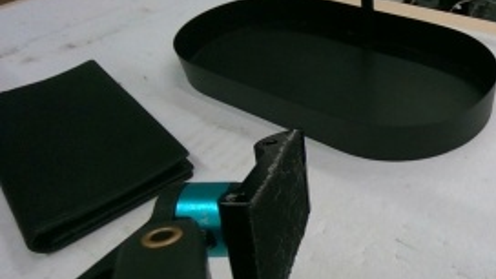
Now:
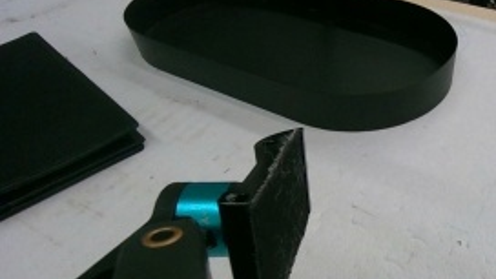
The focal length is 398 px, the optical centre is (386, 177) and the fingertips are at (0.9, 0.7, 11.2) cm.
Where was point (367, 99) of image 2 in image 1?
[410, 130]
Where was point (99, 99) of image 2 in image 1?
[152, 127]
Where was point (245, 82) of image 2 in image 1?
[288, 111]
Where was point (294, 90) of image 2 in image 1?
[337, 120]
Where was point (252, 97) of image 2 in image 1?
[294, 124]
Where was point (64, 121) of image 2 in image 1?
[121, 149]
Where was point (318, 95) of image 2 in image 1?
[361, 126]
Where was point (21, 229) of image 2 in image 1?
[83, 256]
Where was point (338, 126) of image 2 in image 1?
[380, 155]
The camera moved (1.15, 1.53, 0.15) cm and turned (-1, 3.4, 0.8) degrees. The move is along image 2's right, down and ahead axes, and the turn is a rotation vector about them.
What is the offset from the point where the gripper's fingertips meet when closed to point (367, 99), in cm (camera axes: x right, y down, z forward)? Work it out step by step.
Match in image 1: (410, 130)
Lens distortion: small
Corrected for the turn = (410, 130) rotated by (1, -3.4, -0.8) degrees = (386, 123)
Shift in y = 123 - 99 = 24 px
Pixels from centre = 123 - 177 = -54 px
Depth = (focal length × move down - pixels from centre × move ahead) / shift = (398 × 1.53 - (-54) × 0.15) / 24 = (608.94 - (-8.1)) / 24 = 617.04 / 24 = 25.7 cm
Right of the camera = (x - centre x) × depth / focal length = (367 - 386) × 25.7 / 398 = -1.2 cm
Down from the camera = (y - centre y) × depth / focal length = (99 - 177) × 25.7 / 398 = -5.0 cm
From the fingertips = (right, down, depth) - fingertips = (-1.2, -5.0, 25.7) - (0.9, 0.7, 11.2) = (-2.1, -5.7, 14.5) cm
Would closing now pinch that exact spot? no
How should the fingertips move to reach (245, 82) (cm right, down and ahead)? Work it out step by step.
Match in image 1: (288, 111)
Lens distortion: small
Corrected for the turn = (288, 111) rotated by (1, -3.4, -0.8) degrees = (261, 104)
Shift in y = 104 - 82 = 22 px
Pixels from centre = 104 - 177 = -73 px
Depth = (focal length × move down - pixels from centre × move ahead) / shift = (398 × 1.53 - (-73) × 0.15) / 22 = (608.94 - (-10.95)) / 22 = 619.89 / 22 = 28.2 cm
Right of the camera = (x - centre x) × depth / focal length = (245 - 386) × 28.2 / 398 = -10.0 cm
Down from the camera = (y - centre y) × depth / focal length = (82 - 177) × 28.2 / 398 = -6.7 cm
From the fingertips = (right, down, depth) - fingertips = (-10.0, -6.7, 28.2) - (0.9, 0.7, 11.2) = (-10.9, -7.4, 17.0) cm
Would closing now pinch that exact spot? no
